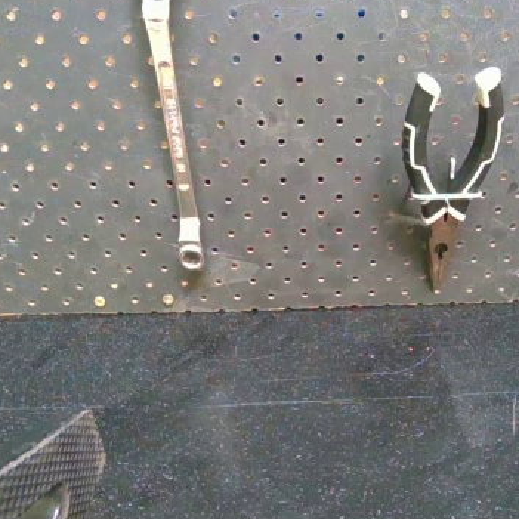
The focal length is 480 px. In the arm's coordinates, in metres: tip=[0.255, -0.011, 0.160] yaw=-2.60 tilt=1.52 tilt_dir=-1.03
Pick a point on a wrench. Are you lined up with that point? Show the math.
Wrench: at (172, 124)
Spot straight below the gripper: below the picture
Error right in the picture ≈ -0.105 m
Error up in the picture ≈ 0.227 m
Picture right, in the arm's axes = (cos(yaw), sin(yaw)) = (cos(-2.60), sin(-2.60)) = (-0.857, -0.516)
Picture up, in the arm's axes = (-sin(yaw), cos(yaw)) = (0.516, -0.857)
Move = error right · picture right + error up · picture up = -0.105 · (-0.857, -0.516) + 0.227 · (0.516, -0.857) = (0.207, -0.140) m
New position = tip + move = (0.255, -0.011) + (0.207, -0.140) = (0.462, -0.151) m
Length of the move = √(0.207² + (-0.140)²) = 0.250 m
Lined up (within 0.02 m)? 0.250 ≥ 0.02, so no
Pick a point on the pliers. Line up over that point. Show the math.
Pliers: at (419, 150)
Spot straight below the gripper: below the picture
Error right in the picture ≈ 0.046 m
Error up in the picture ≈ 0.216 m
Picture right, in the arm's axes = (cos(yaw), sin(yaw)) = (cos(-2.60), sin(-2.60)) = (-0.857, -0.516)
Picture up, in the arm's axes = (-sin(yaw), cos(yaw)) = (0.516, -0.857)
Move = error right · picture right + error up · picture up = 0.046 · (-0.857, -0.516) + 0.216 · (0.516, -0.857) = (0.072, -0.209) m
New position = tip + move = (0.255, -0.011) + (0.072, -0.209) = (0.327, -0.220) m
Length of the move = √(0.072² + (-0.209)²) = 0.221 m
Already lined up (within 0.02 m)? 0.221 ≥ 0.02, so no
